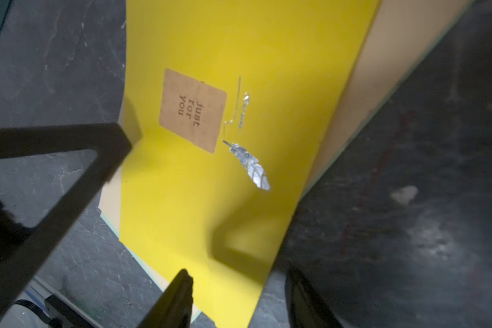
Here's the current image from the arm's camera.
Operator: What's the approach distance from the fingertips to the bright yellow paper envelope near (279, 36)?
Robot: About 2.0 centimetres along the axis.
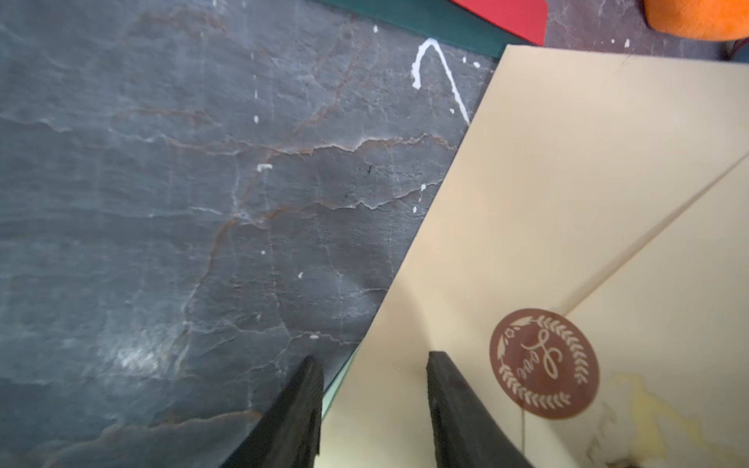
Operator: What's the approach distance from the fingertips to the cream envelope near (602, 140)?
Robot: About 5.0 centimetres along the axis.
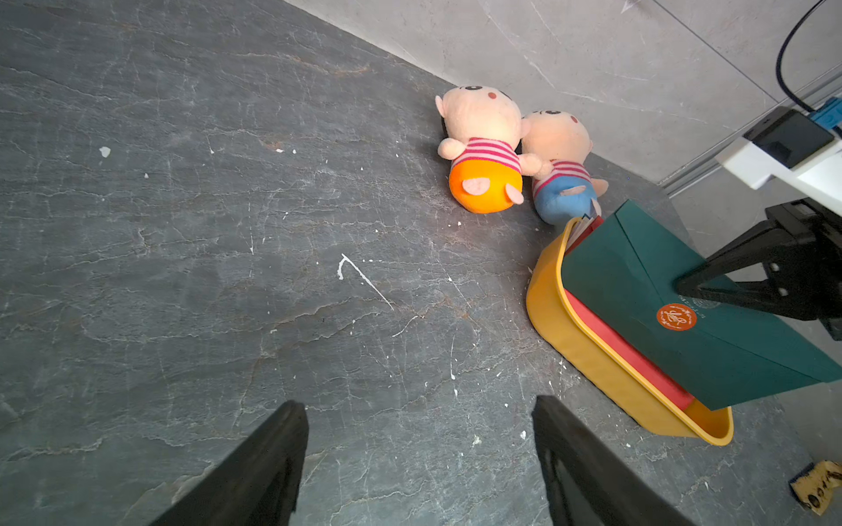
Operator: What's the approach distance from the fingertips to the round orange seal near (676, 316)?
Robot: About 16.6 centimetres along the axis.
